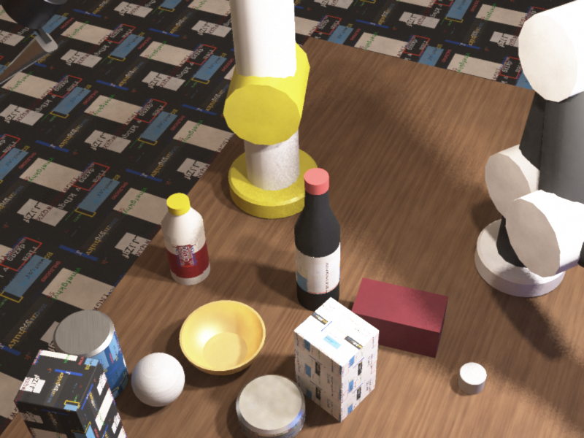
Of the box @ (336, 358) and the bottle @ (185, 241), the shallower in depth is the box.
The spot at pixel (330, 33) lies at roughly 119.9 inches from the camera.
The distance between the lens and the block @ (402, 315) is 42.5 inches.
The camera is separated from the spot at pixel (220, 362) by 43.4 inches.
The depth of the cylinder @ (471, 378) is 41.3 inches.
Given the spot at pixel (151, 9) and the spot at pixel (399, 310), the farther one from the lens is the spot at pixel (151, 9).
